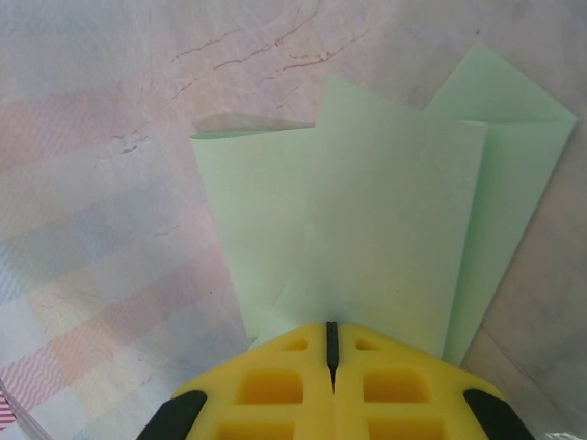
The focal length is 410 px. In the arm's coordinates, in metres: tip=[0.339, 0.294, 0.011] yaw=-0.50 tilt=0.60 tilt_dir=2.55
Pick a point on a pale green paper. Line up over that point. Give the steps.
Pale green paper: pixel (393, 172)
Going straight down, the gripper lands at: (338, 340)
Offset right in the picture ≈ 0.013 m
Offset up in the picture ≈ 0.045 m
Picture right, in the arm's axes = (cos(yaw), sin(yaw)) = (cos(-0.50), sin(-0.50)) = (0.878, -0.479)
Picture up, in the arm's axes = (-sin(yaw), cos(yaw)) = (0.479, 0.878)
Move = offset right × picture right + offset up × picture up = 0.013 × (0.878, -0.479) + 0.045 × (0.479, 0.878) = (0.033, 0.033) m
New position = tip + move = (0.339, 0.294) + (0.033, 0.033) = (0.372, 0.327) m
Length of the move = √(0.033² + 0.033²) = 0.047 m
Lined up before moving (within 0.02 m)? 0.047 ≥ 0.02, so no
